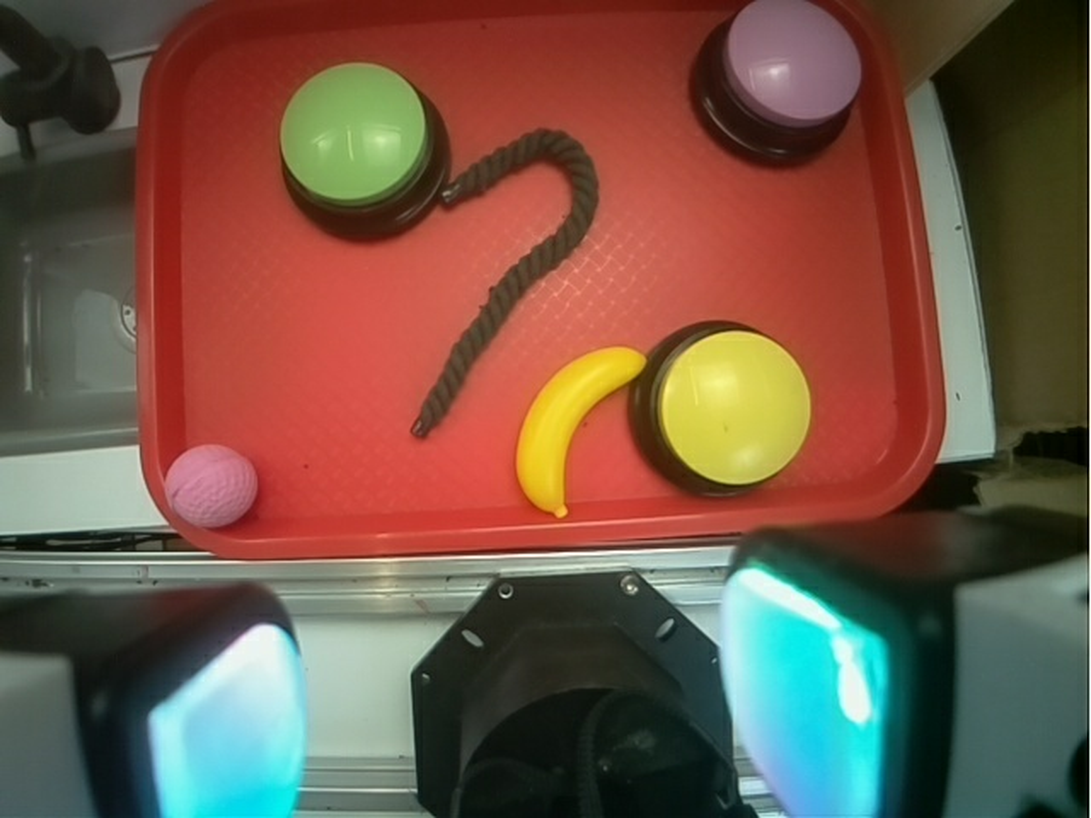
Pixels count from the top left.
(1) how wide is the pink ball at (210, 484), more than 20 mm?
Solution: yes
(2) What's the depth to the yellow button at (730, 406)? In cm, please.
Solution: about 25.4 cm
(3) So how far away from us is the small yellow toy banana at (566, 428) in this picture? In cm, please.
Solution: about 26.9 cm
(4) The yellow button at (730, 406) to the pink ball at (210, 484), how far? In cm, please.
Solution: about 23.9 cm
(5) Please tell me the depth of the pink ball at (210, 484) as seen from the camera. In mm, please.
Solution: about 250 mm
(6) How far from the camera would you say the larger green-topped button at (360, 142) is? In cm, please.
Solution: about 25.4 cm
